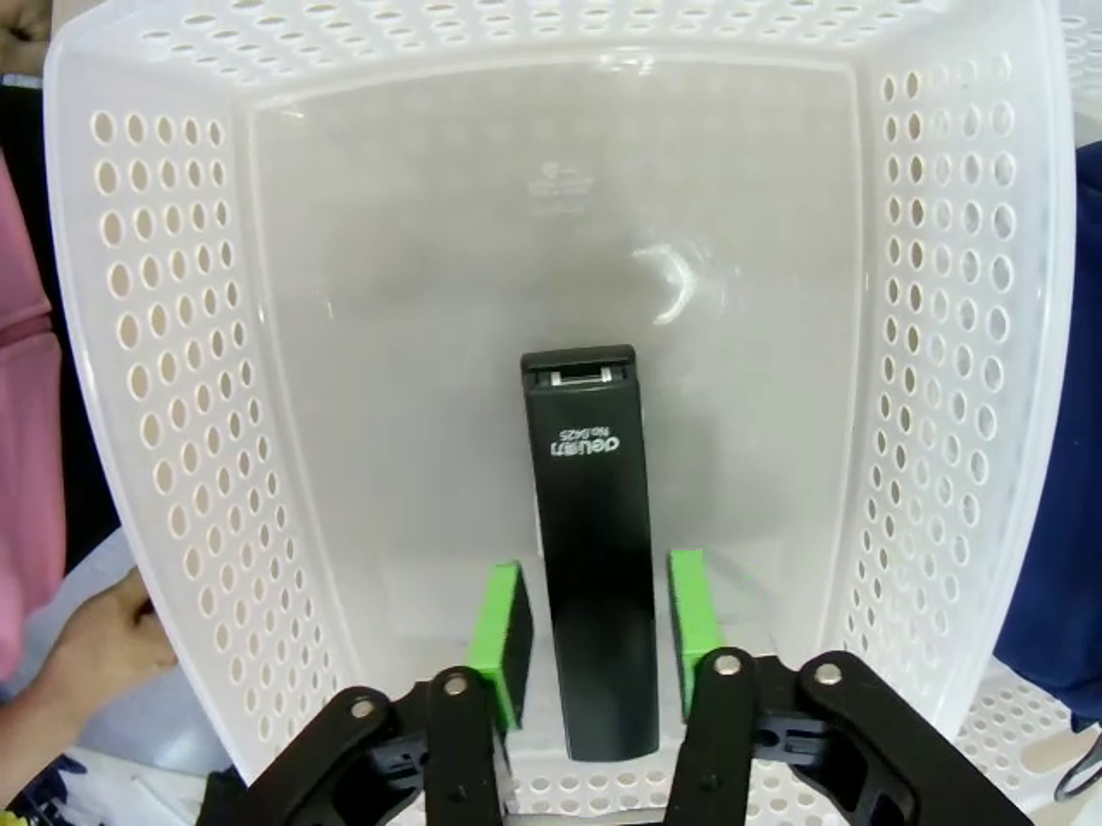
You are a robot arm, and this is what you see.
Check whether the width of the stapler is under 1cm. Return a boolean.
false

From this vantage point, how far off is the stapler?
15.5cm

